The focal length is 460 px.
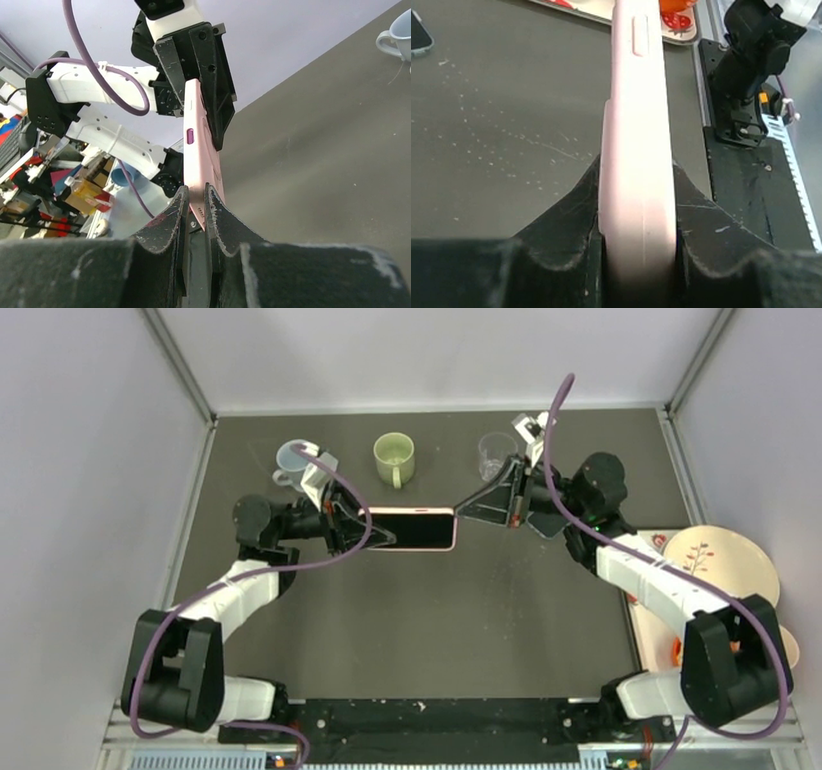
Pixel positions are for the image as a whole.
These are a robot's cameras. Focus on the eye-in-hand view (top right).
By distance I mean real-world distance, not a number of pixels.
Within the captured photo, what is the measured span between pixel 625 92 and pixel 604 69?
49.1 centimetres

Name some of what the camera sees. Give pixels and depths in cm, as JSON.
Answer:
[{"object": "case", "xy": [635, 54], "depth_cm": 10.3}]

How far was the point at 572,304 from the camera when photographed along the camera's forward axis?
5.1 cm

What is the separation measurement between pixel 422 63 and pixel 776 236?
41.7 cm

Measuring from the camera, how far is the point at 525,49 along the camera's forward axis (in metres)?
0.550

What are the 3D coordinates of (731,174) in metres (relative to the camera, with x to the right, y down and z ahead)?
(0.133, 0.023, 0.536)

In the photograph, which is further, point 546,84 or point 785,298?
point 546,84

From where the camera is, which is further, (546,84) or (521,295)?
(546,84)

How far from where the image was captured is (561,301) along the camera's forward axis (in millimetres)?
49

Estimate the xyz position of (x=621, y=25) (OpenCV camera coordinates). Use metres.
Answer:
(0.001, -0.032, 0.111)

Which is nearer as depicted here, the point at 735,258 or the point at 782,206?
the point at 735,258

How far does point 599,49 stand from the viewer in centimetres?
59.8

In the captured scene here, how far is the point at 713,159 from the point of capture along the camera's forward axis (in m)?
0.542

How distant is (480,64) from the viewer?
20.08 inches

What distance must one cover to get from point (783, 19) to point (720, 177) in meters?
0.190

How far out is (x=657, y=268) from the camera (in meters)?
0.080

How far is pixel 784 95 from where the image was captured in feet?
2.194
